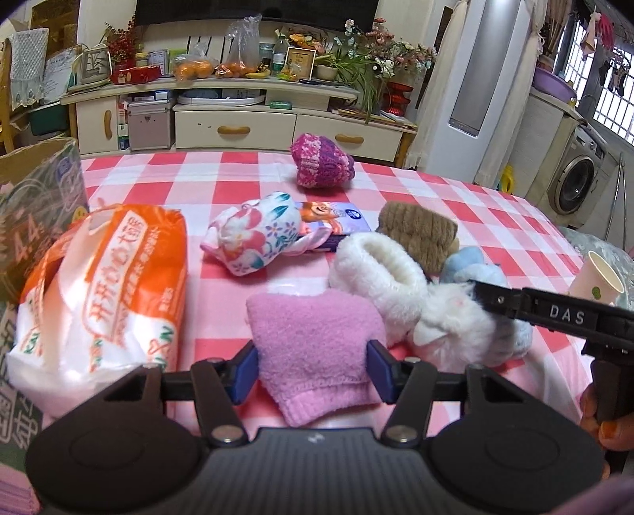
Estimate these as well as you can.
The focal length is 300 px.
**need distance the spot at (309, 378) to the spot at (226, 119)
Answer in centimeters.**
It's about 117.5 cm.

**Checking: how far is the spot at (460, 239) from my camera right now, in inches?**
It's roughly 12.7 in from the lens.

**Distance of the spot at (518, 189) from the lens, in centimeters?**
Around 141.6 cm.

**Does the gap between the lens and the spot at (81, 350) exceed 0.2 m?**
No

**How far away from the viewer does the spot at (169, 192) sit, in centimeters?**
About 28.0 cm from the camera.

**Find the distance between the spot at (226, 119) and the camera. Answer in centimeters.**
I'd estimate 102.5 cm.

